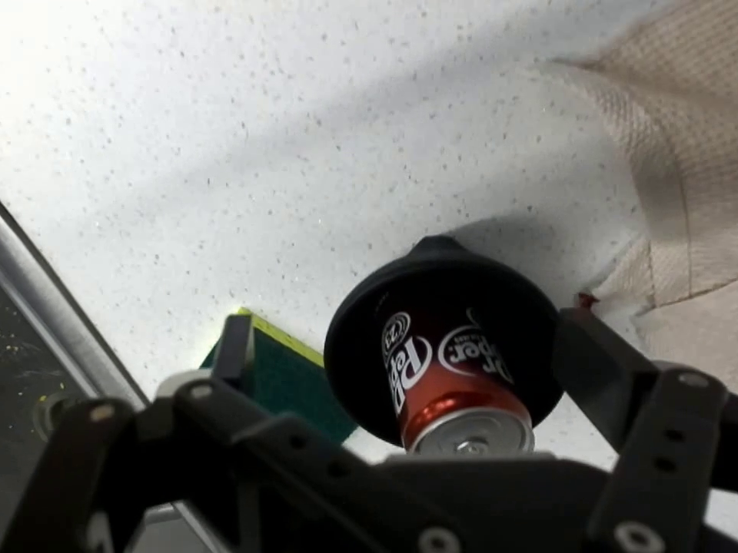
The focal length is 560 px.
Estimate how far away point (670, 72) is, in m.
0.253
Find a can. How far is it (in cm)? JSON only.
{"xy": [463, 415], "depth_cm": 22.3}
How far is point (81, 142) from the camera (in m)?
0.324
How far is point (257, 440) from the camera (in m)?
0.093
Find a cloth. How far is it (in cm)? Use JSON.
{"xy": [684, 85], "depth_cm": 25.3}
